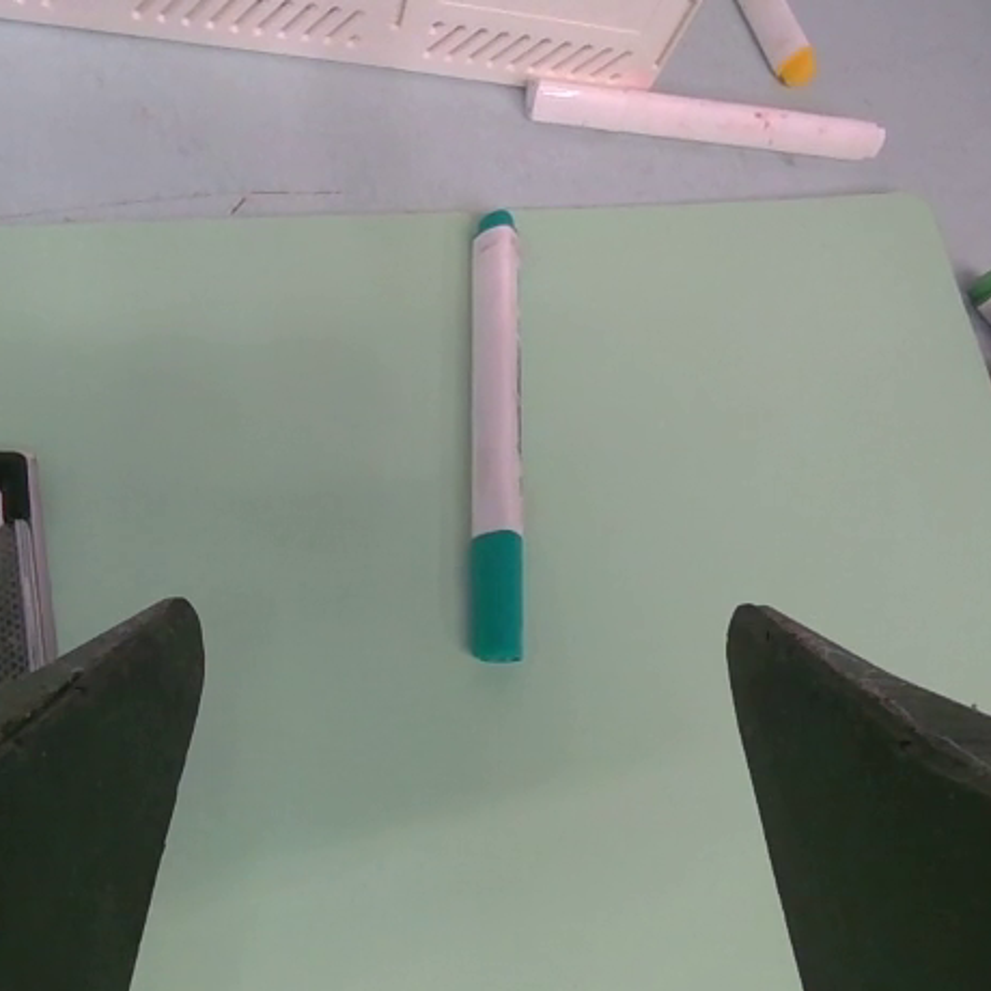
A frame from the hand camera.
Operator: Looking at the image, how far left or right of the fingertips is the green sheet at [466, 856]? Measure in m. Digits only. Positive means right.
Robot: 0.001
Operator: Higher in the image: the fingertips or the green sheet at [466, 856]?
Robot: the fingertips
